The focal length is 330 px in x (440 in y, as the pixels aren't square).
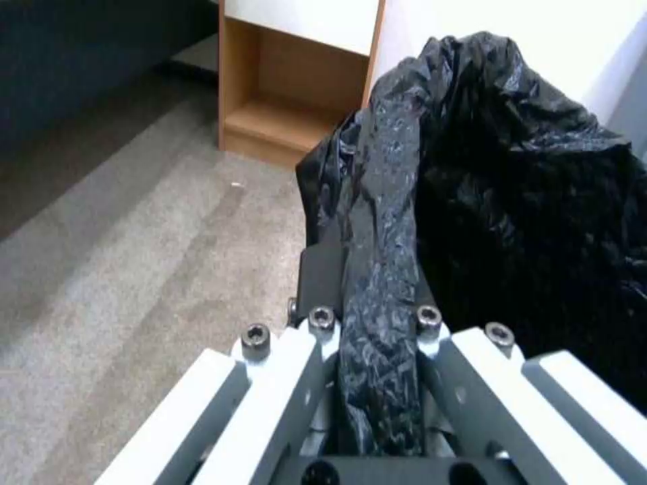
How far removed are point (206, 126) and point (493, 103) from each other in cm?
98.9

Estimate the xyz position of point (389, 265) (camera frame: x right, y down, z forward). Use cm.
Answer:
(2.1, 0.5, 10.3)

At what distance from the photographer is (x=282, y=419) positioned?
69 millimetres

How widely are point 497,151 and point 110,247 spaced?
0.67 meters

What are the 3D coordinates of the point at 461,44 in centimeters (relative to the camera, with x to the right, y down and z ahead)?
(6.8, -7.2, 15.9)

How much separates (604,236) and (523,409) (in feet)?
0.55

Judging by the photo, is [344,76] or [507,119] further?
[344,76]

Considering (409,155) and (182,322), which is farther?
(182,322)

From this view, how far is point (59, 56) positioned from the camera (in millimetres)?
495

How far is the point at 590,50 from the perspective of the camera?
104.3 cm

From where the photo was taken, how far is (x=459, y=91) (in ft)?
0.54

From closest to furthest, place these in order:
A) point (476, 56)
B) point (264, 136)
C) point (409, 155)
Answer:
point (409, 155) → point (476, 56) → point (264, 136)

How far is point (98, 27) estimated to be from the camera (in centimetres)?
55.5

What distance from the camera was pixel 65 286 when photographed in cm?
54.7

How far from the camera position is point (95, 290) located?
1.815 ft

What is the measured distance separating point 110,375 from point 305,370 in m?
0.50

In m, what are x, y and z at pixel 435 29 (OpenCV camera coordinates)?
(0.368, -0.524, 1.076)

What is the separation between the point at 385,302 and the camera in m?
0.10

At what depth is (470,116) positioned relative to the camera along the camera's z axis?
171 millimetres

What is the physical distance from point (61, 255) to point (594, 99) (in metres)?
1.52

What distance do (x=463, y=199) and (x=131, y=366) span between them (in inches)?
19.20

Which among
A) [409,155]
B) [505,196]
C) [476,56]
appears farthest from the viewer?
[505,196]
